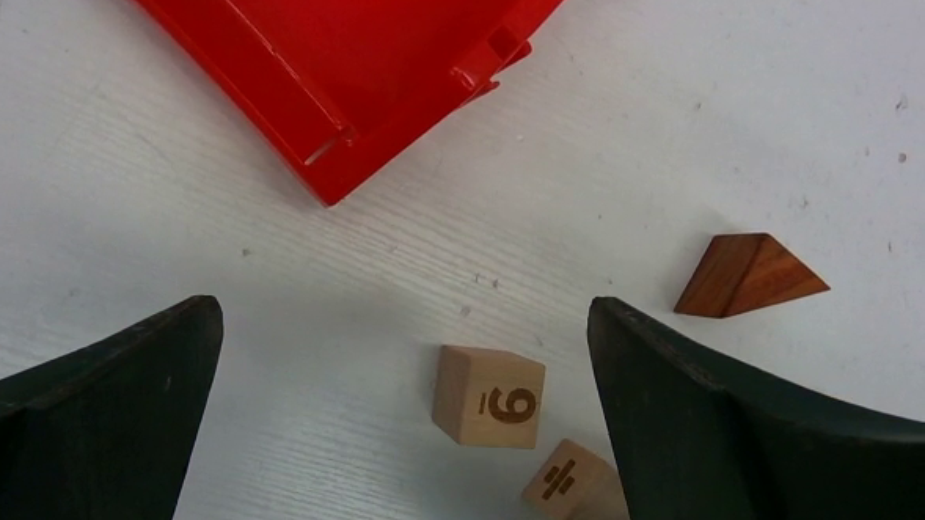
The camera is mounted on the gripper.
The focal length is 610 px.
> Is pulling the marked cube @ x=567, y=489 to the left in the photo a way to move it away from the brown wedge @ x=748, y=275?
yes
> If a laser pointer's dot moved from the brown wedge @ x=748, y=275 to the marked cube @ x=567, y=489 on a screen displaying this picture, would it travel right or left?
left
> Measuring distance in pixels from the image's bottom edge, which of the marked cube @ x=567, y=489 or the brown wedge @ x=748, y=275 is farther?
the brown wedge
